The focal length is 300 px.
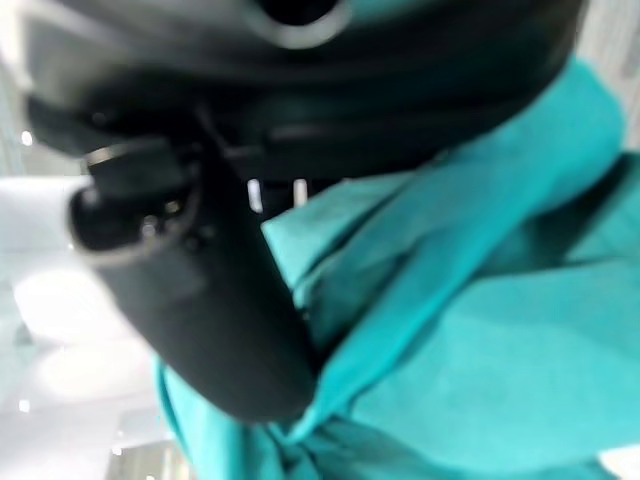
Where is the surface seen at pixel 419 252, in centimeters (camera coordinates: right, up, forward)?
(2.5, -0.1, 7.4)

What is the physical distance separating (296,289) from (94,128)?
0.186 ft

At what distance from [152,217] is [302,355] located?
46mm

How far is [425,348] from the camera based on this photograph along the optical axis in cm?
7.9

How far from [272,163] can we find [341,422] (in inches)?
2.77

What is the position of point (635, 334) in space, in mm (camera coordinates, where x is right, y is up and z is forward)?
(74, -20, 70)

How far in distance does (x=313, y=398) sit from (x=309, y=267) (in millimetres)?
35

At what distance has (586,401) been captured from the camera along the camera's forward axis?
2.77 inches

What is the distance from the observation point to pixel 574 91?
71mm

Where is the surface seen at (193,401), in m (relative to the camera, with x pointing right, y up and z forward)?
(-0.043, -0.051, 0.102)

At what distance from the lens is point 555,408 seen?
7.2 centimetres

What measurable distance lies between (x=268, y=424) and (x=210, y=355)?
1.41 inches

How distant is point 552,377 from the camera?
0.072 m

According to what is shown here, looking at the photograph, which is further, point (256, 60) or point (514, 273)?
point (514, 273)

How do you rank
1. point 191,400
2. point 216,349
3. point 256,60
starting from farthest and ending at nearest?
1. point 191,400
2. point 216,349
3. point 256,60

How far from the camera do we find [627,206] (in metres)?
0.071

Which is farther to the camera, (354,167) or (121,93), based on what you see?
(354,167)

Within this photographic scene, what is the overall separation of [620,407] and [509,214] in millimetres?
52

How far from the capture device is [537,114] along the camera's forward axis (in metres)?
0.072

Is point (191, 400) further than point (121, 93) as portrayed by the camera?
Yes

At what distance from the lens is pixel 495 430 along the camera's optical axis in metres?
0.076

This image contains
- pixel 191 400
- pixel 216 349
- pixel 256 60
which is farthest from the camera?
pixel 191 400

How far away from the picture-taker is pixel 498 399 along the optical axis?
0.244 feet
